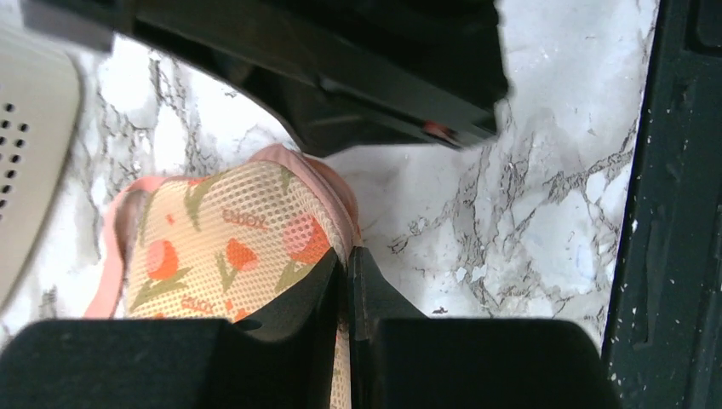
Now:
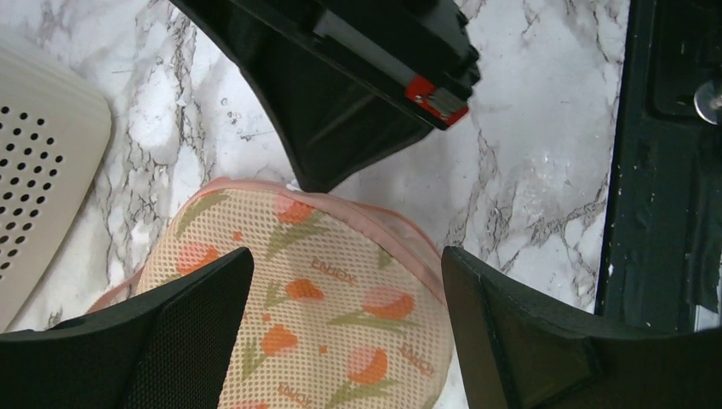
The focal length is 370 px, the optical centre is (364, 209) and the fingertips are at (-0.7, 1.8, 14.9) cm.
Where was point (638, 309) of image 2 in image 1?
[662, 267]
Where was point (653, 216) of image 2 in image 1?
[685, 166]
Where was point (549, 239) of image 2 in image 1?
[568, 195]
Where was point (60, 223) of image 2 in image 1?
[38, 198]
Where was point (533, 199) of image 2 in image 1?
[552, 152]
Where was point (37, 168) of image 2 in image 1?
[1, 140]
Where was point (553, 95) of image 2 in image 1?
[578, 29]
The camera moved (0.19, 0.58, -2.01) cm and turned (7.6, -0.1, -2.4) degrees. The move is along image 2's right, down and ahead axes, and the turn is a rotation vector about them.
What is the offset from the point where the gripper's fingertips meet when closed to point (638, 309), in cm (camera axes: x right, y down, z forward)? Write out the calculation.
In image 1: (662, 267)
Lens distortion: small
Corrected for the turn = (662, 267) rotated by (-7.6, 0.1, 2.4) degrees = (669, 332)
Shift in x = 669 - 638 = 31 px
Pixels from centre = 669 - 364 = 305 px
Depth = (focal length * move right - pixels from centre * move ahead) / shift = (370 * 0.19 - 305 * (-2.01)) / 31 = (70.3 - (-613.05)) / 31 = 683.35 / 31 = 22.0 cm
Right of the camera ≈ 16.5 cm
Down from the camera ≈ 6.1 cm
From the fingertips = (right, down, depth) - fingertips = (16.5, 6.1, 22.0) - (-0.7, 1.8, 14.9) = (17.2, 4.3, 7.1) cm
Would closing now pinch that exact spot? no
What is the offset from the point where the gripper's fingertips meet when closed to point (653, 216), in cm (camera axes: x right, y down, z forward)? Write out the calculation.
In image 1: (685, 166)
Lens distortion: small
Corrected for the turn = (685, 166) rotated by (-7.6, 0.1, 2.4) degrees = (685, 229)
Shift in x = 685 - 653 = 32 px
Pixels from centre = 685 - 364 = 321 px
Depth = (focal length * move right - pixels from centre * move ahead) / shift = (370 * 0.19 - 321 * (-2.01)) / 32 = (70.3 - (-645.21)) / 32 = 715.51 / 32 = 22.4 cm
Right of the camera ≈ 17.7 cm
Down from the camera ≈ 0.5 cm
From the fingertips = (right, down, depth) - fingertips = (17.7, 0.5, 22.4) - (-0.7, 1.8, 14.9) = (18.4, -1.3, 7.5) cm
Would closing now pinch that exact spot? no
